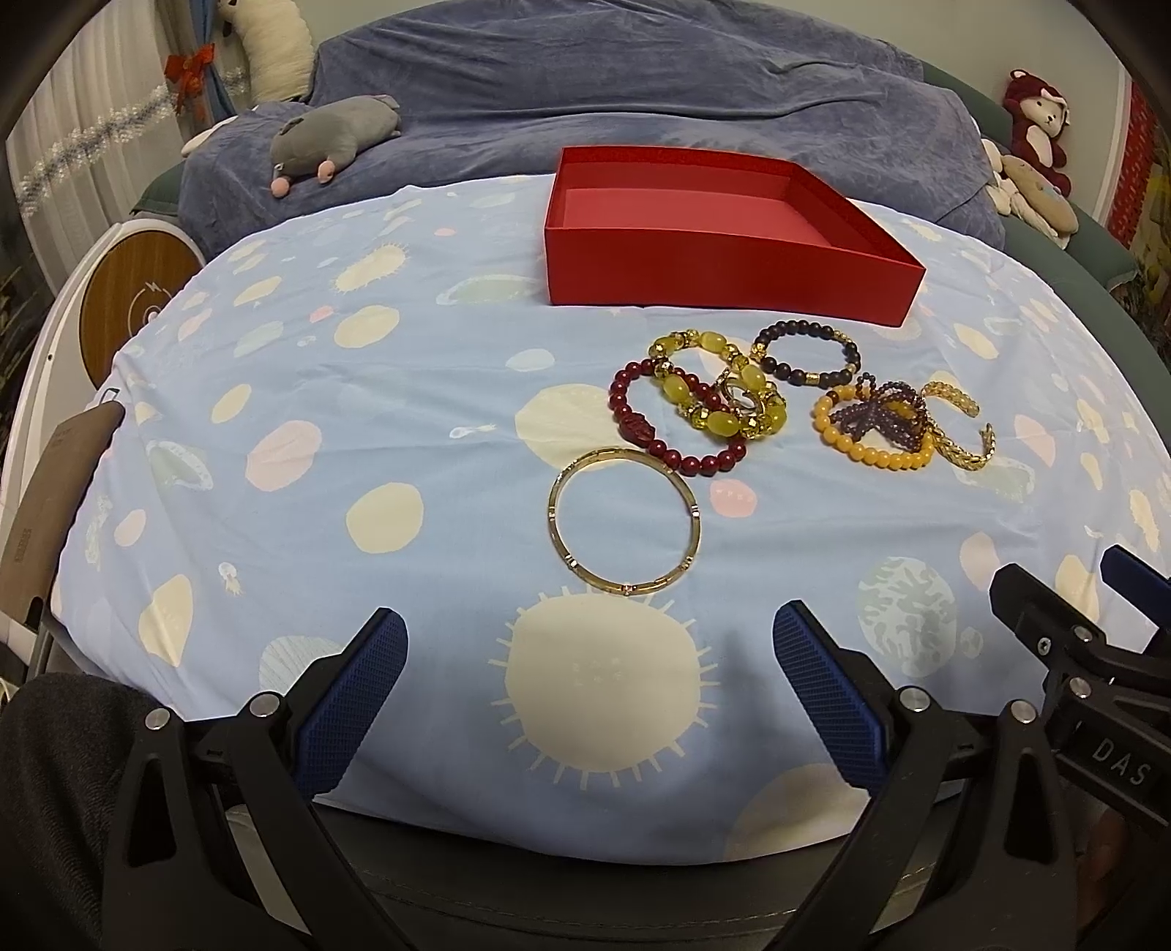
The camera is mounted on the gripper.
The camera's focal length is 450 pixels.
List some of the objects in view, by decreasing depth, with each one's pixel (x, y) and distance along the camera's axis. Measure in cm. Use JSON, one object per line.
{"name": "gray plush toy", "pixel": [321, 142], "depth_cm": 69.6}
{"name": "red box", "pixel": [624, 225], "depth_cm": 32.2}
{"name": "black bead bracelet", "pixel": [782, 371], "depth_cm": 20.8}
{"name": "dark red bead bracelet", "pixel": [634, 426], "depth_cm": 18.4}
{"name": "gold bangle", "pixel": [962, 458], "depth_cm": 17.2}

